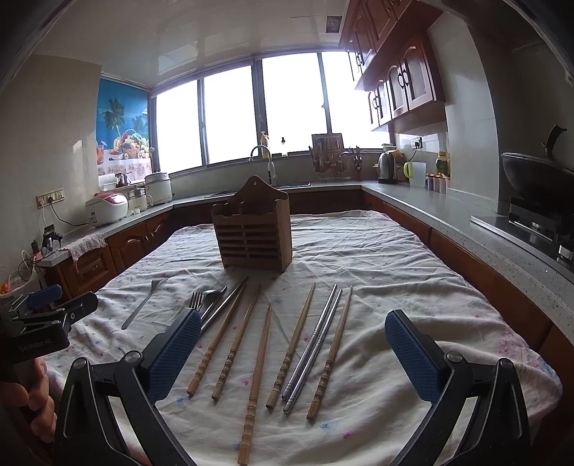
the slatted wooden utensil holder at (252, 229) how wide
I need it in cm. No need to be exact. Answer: Approximately 16 cm.
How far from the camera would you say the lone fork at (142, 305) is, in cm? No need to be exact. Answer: Approximately 33 cm.
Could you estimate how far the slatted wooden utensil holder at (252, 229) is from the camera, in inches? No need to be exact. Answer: Approximately 16 in.
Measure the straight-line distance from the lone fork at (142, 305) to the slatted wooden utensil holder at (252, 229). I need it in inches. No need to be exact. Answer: Approximately 10 in.
